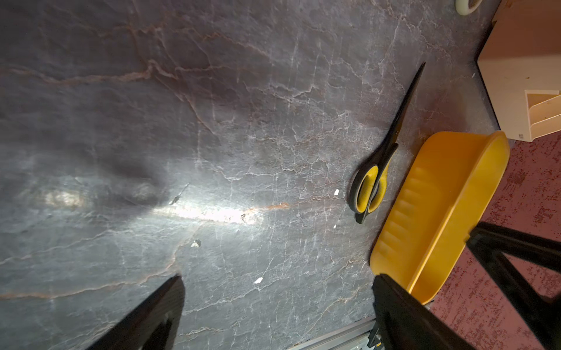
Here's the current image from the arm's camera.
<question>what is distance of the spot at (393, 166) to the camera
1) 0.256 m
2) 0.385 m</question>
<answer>1)</answer>
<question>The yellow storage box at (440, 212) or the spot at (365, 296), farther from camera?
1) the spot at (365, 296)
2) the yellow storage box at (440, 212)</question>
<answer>1)</answer>
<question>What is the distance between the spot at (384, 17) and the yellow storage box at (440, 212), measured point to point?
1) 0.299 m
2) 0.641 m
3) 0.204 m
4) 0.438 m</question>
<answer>3)</answer>
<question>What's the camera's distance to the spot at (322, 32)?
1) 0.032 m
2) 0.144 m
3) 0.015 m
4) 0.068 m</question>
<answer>2)</answer>
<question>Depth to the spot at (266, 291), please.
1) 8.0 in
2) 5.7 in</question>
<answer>1)</answer>
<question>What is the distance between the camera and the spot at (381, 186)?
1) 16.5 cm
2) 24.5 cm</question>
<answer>2)</answer>
